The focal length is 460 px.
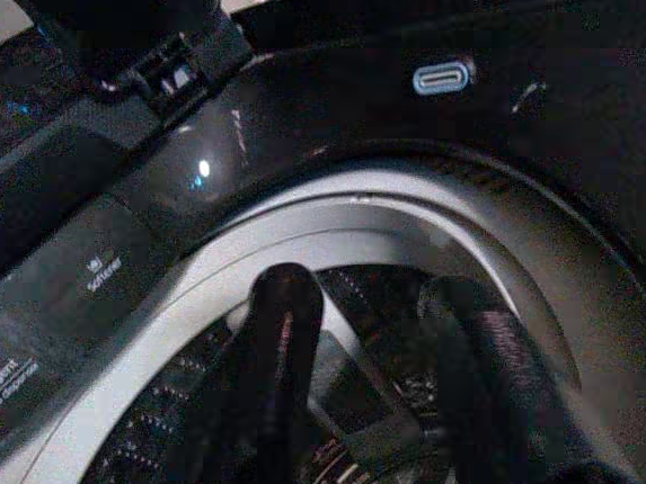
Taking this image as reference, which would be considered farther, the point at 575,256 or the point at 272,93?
the point at 272,93

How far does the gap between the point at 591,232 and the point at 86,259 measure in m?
0.33

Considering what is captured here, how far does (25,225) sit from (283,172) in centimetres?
18.6

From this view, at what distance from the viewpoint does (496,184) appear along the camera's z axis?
284 millimetres

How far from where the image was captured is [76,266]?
34.0 centimetres

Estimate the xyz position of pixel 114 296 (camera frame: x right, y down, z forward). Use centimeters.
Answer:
(-16.6, 4.4, 36.8)

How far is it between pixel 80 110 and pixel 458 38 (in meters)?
0.24

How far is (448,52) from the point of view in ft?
0.89

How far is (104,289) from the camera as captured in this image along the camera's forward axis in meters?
0.36

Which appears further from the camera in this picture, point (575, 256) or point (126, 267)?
point (126, 267)

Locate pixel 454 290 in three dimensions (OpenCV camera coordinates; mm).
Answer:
(26, 10, 90)

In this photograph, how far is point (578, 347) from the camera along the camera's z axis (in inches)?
9.07

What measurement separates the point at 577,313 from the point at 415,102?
16.0 cm

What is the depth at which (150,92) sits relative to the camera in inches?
13.00

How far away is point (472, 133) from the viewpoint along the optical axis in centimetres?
27.5

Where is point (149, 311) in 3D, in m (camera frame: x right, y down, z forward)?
(-0.173, 0.070, 0.462)

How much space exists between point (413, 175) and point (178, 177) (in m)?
0.19

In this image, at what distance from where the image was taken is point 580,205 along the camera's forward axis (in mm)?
234

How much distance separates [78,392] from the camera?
431mm

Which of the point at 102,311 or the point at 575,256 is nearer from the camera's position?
the point at 575,256

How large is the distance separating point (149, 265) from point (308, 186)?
0.484 feet
